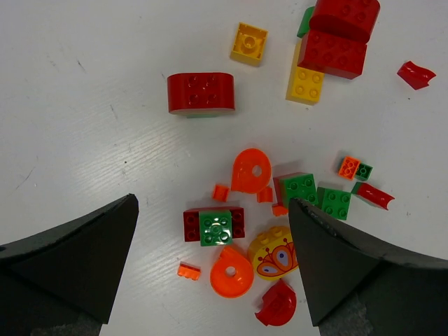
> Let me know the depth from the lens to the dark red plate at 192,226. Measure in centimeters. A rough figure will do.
28 centimeters
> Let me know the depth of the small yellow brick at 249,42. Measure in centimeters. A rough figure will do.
29 centimeters
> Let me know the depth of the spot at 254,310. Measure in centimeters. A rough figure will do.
31 centimeters
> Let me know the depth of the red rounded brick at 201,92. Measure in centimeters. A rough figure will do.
24 centimeters
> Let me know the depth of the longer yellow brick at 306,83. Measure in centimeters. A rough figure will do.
29 centimeters
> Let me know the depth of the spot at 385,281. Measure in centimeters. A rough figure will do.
6 centimeters
